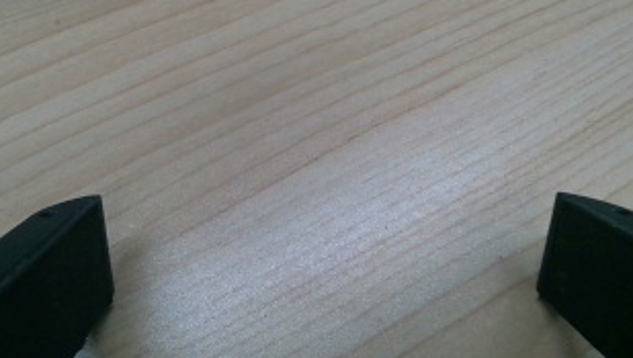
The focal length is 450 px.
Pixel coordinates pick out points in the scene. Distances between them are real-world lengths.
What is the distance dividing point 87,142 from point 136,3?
68mm

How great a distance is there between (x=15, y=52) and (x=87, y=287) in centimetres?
12.8

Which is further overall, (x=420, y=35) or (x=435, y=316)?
(x=420, y=35)

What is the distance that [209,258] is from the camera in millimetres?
128

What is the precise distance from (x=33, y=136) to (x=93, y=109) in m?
0.022

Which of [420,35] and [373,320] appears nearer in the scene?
[373,320]

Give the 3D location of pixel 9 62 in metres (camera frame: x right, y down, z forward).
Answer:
(-0.117, -0.045, 0.159)

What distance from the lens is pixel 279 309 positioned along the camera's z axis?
122 mm

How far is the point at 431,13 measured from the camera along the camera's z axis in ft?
0.590

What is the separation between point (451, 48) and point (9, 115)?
0.162 meters

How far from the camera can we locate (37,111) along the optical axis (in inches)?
5.86

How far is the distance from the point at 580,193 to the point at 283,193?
92 mm

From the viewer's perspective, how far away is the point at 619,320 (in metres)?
0.086

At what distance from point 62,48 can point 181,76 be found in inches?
1.99

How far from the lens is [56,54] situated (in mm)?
162

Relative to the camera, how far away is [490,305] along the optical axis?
12.6 centimetres

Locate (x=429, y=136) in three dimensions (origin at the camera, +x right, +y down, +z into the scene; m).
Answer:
(0.037, -0.014, 0.152)

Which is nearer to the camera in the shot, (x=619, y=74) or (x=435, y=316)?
(x=435, y=316)

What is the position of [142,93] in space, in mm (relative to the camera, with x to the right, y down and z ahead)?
(-63, -31, 155)

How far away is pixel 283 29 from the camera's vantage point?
0.172 meters

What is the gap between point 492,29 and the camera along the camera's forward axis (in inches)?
6.96
